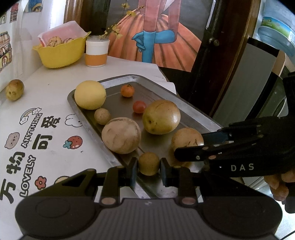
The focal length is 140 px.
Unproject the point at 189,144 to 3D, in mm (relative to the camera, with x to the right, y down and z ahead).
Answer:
(51, 20, 167)

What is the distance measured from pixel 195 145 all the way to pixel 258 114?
1.977 feet

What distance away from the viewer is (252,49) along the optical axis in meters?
0.468

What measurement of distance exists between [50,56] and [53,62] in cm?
2.6

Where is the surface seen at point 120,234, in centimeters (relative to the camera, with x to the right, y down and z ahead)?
(-1.0, 3.8, 3.7)

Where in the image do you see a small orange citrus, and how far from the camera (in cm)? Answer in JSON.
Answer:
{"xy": [127, 90], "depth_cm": 27.5}

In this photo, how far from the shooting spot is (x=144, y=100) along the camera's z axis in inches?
11.44

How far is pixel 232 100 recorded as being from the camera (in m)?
0.679

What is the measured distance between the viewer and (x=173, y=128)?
206 mm

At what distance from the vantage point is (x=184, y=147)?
158mm

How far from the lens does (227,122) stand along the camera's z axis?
723 millimetres

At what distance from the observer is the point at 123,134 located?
0.528 feet

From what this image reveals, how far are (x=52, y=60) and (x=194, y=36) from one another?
2.588 feet

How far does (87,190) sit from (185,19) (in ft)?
2.955

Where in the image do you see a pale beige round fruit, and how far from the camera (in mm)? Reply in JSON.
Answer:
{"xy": [121, 135], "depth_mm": 160}

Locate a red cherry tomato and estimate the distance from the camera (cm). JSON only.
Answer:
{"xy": [139, 106], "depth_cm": 24.5}

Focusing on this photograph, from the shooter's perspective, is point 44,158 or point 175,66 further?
point 175,66

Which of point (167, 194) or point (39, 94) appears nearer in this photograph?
point (167, 194)

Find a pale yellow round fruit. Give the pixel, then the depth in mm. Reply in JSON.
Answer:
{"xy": [90, 94], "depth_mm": 209}

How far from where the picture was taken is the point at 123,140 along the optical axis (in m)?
0.161

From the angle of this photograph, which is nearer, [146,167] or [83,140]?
[146,167]

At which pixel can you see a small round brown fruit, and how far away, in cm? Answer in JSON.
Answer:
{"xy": [149, 163], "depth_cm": 14.1}

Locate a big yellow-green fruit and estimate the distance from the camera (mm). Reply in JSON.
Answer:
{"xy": [161, 117], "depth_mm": 192}
